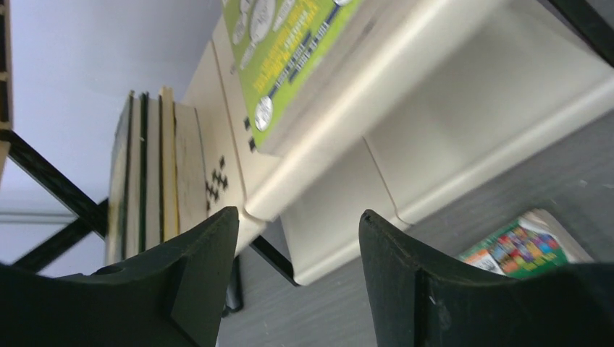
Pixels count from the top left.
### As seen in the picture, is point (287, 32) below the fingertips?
no

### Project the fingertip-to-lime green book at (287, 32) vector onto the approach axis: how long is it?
10.6 cm

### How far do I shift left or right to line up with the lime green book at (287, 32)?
left: 0.6 cm

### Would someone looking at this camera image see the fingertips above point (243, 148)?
no

